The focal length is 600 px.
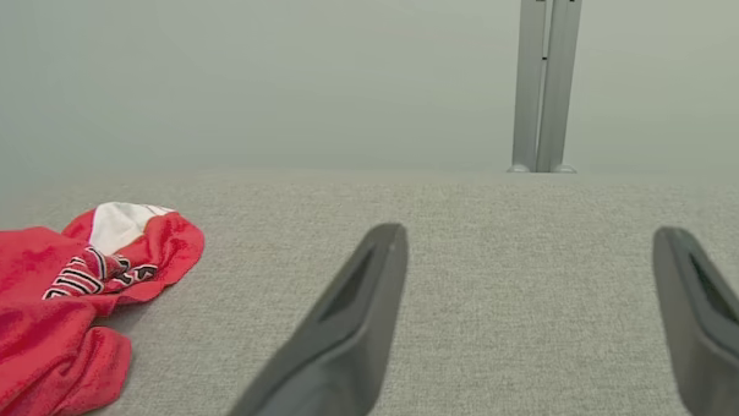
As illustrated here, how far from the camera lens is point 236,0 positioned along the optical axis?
2.526 ft

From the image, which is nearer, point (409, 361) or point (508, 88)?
point (409, 361)

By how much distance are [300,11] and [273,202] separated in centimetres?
38.1

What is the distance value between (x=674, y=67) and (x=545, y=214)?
1.542 ft

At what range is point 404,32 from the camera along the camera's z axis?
2.506 feet

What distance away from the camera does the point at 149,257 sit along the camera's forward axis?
0.389 m

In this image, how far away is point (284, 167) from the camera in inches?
33.99

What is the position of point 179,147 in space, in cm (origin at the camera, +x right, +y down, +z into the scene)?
(-24.5, -8.1, 86.7)

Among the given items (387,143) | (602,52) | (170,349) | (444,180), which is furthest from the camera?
(387,143)

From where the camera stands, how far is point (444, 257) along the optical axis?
374 millimetres

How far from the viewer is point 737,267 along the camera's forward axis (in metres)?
0.336

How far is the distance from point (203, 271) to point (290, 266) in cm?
5.1

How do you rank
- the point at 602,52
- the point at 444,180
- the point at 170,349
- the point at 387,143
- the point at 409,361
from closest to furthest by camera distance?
the point at 409,361
the point at 170,349
the point at 444,180
the point at 602,52
the point at 387,143

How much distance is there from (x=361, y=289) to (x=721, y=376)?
52mm

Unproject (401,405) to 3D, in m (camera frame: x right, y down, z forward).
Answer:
(0.015, 0.089, 0.272)

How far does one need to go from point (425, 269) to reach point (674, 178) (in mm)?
261

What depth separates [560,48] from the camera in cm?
75.0

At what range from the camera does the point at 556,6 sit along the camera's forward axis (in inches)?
28.67

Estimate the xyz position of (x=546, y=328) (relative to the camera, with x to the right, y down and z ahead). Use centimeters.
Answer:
(9.3, 6.4, 30.5)

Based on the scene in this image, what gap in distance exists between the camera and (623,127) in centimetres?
78.8

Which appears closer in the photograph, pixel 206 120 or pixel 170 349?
pixel 170 349

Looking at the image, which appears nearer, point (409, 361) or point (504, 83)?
point (409, 361)
